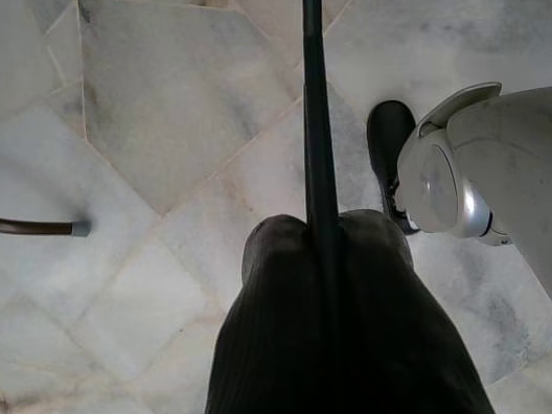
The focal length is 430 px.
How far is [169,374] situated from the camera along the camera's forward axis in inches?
29.96

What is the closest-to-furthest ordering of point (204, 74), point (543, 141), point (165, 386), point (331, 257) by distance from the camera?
1. point (331, 257)
2. point (543, 141)
3. point (204, 74)
4. point (165, 386)

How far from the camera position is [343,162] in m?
0.628

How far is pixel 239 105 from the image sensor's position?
631mm

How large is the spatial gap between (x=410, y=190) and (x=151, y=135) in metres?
0.448

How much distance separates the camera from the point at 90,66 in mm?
652

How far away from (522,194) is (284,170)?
18.38 inches

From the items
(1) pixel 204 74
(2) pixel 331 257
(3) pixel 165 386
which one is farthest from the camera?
(3) pixel 165 386

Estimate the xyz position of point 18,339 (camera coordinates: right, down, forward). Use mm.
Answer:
(-475, 244, 799)

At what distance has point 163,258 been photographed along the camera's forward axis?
70.8 cm

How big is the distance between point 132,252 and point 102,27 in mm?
352

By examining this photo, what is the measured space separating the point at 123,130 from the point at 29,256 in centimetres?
29.3

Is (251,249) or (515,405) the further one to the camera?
(515,405)

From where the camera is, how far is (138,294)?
73.2cm

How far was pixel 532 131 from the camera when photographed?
182 millimetres

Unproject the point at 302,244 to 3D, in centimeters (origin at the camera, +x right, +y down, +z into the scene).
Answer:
(0.5, 0.7, 7.7)

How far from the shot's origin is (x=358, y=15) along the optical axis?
0.581 m

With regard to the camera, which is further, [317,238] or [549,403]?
[549,403]

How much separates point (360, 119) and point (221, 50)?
0.225 meters

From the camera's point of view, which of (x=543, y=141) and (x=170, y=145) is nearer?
(x=543, y=141)

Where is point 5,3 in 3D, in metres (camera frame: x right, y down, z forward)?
(-0.405, -0.306, 0.647)

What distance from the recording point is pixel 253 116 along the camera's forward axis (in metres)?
0.632

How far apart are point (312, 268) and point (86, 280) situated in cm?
75.8
